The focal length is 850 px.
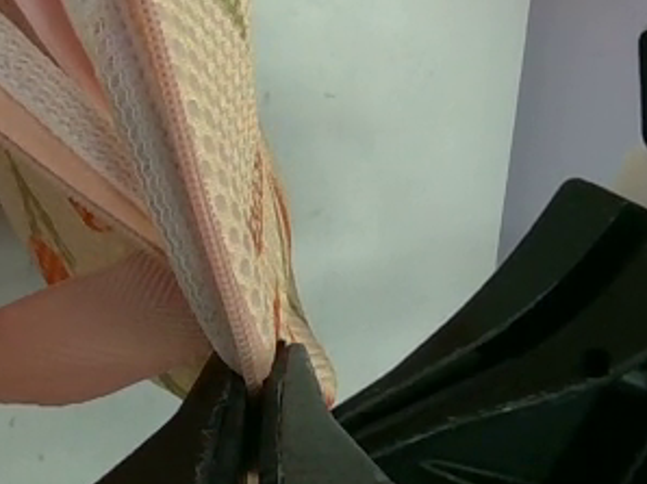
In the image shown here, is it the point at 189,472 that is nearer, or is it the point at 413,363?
the point at 189,472

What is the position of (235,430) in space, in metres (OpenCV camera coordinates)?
(-0.011, 0.023, 0.106)

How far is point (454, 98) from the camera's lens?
0.58m

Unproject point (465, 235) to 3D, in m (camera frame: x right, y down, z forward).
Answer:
(0.111, -0.005, 0.662)

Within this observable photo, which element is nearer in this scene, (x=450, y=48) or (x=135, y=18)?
(x=135, y=18)

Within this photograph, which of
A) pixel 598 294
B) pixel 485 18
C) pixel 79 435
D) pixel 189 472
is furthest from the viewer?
pixel 485 18

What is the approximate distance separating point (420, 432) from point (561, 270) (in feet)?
0.19

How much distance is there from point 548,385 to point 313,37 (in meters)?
0.24

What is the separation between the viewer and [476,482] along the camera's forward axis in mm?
195

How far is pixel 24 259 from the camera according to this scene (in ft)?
0.81

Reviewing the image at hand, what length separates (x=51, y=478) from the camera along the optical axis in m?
0.27

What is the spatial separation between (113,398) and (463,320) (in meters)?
0.14

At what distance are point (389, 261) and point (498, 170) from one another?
24.1 centimetres

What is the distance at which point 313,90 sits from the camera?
39.3 centimetres

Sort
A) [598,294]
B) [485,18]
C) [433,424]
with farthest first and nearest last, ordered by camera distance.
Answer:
[485,18] > [598,294] > [433,424]

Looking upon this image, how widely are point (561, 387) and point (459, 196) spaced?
451mm

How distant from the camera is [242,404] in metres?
0.11

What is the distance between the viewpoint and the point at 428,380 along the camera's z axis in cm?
19.8

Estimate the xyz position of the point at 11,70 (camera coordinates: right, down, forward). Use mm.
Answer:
(-45, -25, 120)

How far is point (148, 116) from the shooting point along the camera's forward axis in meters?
0.11

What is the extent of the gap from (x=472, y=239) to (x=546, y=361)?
49.5 centimetres

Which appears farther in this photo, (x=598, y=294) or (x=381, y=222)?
(x=381, y=222)

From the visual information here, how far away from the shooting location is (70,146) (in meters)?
0.12
